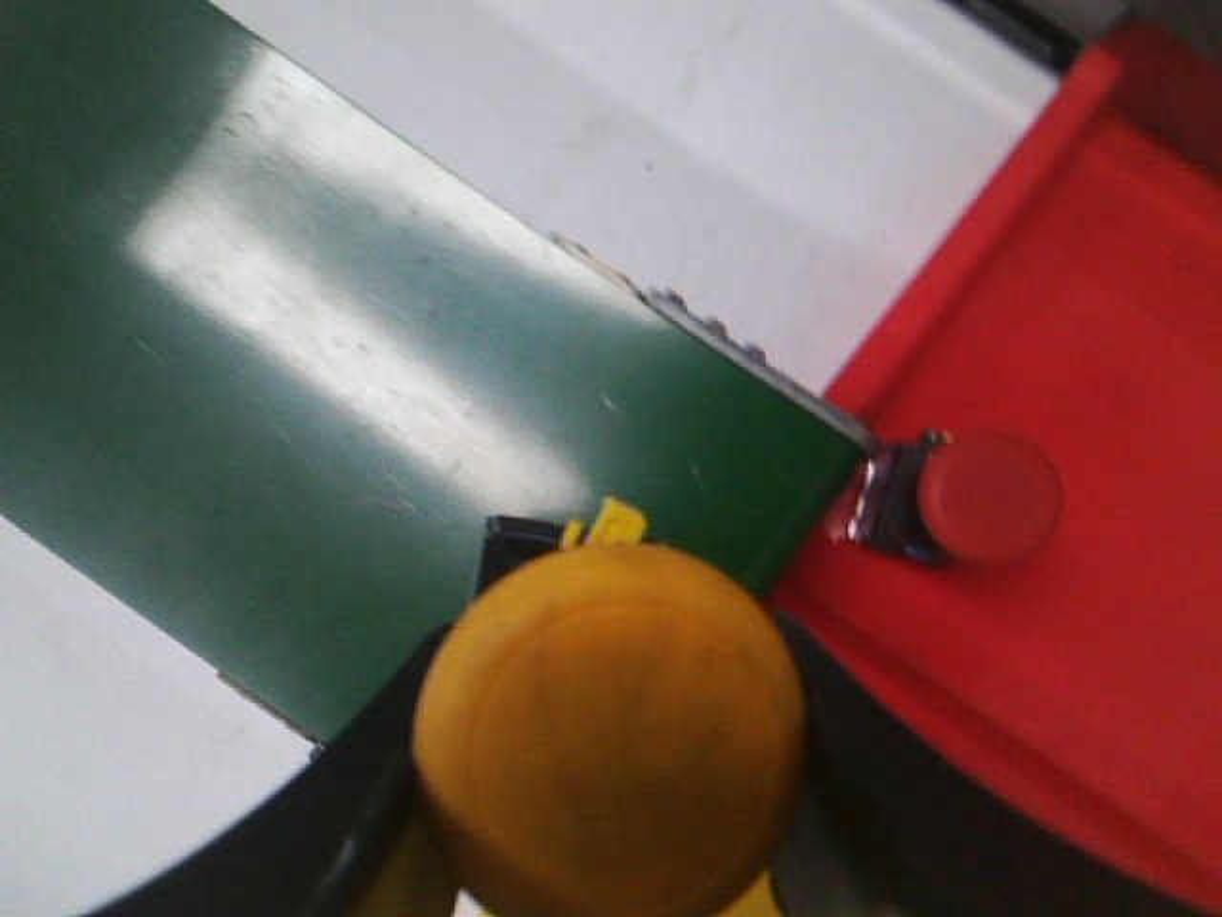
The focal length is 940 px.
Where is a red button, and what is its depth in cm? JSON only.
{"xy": [990, 488], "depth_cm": 24.9}
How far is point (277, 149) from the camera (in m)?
0.266
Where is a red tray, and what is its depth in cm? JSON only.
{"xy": [1062, 319], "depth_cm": 33.6}
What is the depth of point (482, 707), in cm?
8.6
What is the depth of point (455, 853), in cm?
8.7
